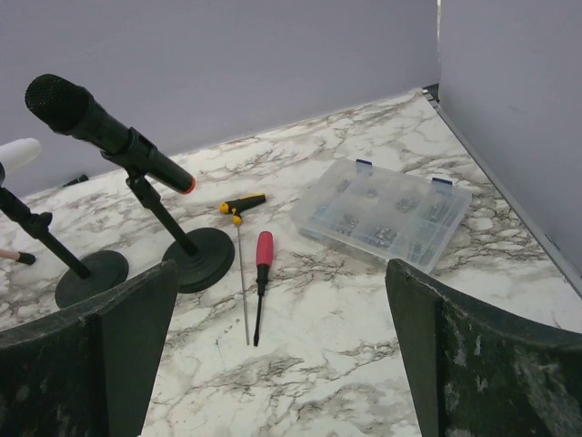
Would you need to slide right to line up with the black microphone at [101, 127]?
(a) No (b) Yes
(a) No
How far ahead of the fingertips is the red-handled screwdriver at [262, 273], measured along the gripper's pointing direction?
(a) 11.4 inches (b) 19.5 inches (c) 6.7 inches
(c) 6.7 inches
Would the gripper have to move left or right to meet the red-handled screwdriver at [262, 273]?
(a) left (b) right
(a) left
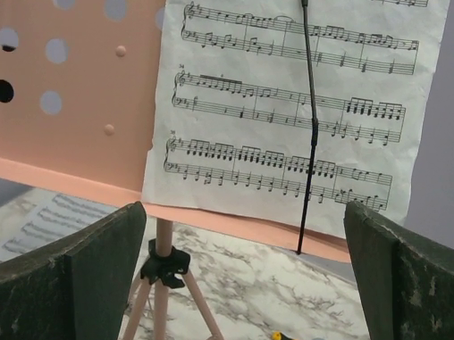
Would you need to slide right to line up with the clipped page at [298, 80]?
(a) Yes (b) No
(a) Yes
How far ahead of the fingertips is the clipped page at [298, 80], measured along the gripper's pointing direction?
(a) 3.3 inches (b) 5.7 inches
(b) 5.7 inches
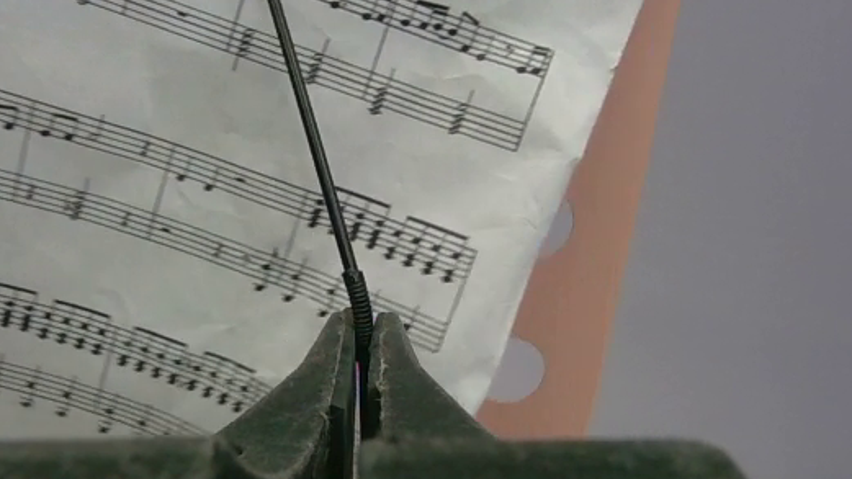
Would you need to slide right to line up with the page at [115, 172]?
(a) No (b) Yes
(a) No
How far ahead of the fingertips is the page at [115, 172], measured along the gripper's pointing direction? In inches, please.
1.3 inches
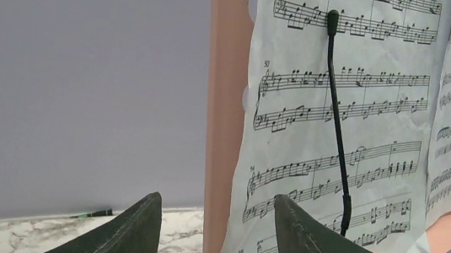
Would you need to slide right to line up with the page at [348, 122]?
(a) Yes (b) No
(a) Yes
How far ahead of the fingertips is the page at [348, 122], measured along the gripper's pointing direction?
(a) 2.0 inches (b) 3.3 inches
(b) 3.3 inches
